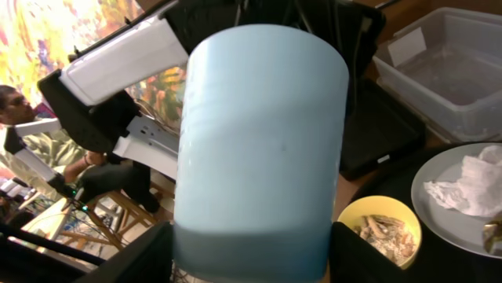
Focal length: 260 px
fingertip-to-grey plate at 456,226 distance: 0.417 m
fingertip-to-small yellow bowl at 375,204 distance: 0.395 m
